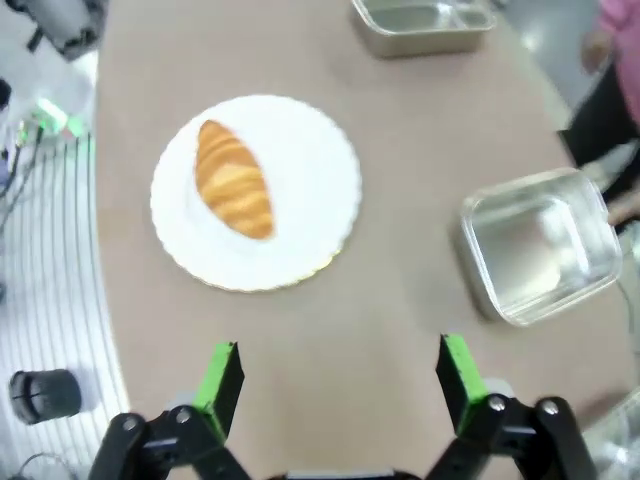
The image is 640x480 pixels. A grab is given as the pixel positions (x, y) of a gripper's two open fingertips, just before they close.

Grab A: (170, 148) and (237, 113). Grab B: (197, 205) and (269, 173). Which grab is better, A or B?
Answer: B

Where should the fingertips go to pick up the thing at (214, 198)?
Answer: [[191, 196], [268, 162]]

